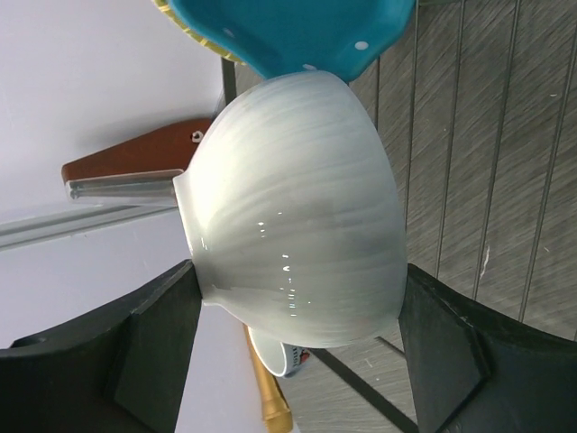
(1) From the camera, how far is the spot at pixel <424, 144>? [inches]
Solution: approximately 10.8 in
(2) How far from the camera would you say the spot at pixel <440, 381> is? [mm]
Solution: approximately 96 mm
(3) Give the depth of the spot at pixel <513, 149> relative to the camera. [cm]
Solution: approximately 22.4 cm
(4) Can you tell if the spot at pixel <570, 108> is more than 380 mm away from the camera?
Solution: no
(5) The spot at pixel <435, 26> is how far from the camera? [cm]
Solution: approximately 24.6 cm
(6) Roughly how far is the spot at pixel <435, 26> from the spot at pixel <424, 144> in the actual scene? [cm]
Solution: approximately 7.7 cm
